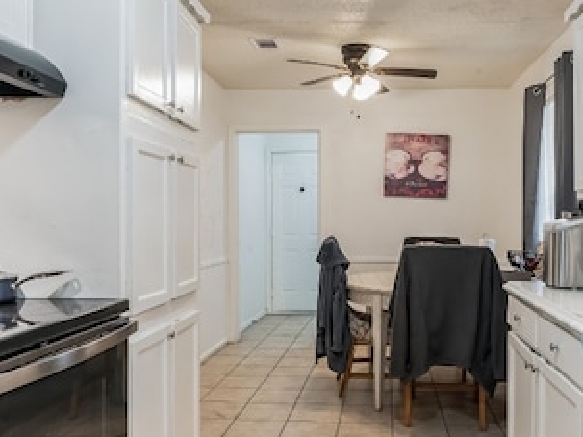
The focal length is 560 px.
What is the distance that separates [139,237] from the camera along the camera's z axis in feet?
6.68

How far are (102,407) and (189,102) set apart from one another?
137cm

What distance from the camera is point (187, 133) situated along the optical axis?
261cm

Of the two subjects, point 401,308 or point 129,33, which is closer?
point 129,33

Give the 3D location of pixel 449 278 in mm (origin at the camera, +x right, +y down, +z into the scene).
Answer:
(912, 341, 3152)

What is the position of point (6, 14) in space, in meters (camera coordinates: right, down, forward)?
(-0.88, -0.64, 1.86)

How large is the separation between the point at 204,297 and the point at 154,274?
8.94 feet

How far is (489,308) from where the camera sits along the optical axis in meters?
3.10

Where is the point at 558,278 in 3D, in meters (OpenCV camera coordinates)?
(1.14, 0.25, 2.29)

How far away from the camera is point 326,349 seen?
145 inches

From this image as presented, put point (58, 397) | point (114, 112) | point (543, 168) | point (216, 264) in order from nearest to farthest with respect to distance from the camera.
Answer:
1. point (58, 397)
2. point (114, 112)
3. point (543, 168)
4. point (216, 264)

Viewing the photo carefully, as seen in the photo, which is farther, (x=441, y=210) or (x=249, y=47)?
(x=441, y=210)

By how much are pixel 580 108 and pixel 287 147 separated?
453cm

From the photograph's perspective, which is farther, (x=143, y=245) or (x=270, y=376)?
(x=270, y=376)

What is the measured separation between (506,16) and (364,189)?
88.6 inches

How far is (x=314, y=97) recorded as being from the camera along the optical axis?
5293 millimetres

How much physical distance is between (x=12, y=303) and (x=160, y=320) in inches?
21.6

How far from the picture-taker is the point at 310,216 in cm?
669

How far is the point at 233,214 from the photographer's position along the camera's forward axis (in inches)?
210

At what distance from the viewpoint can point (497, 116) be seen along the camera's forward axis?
5.11 metres

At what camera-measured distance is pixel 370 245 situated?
17.3 feet

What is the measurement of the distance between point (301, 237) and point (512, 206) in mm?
2697

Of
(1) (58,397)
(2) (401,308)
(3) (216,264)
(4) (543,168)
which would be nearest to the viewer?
(1) (58,397)
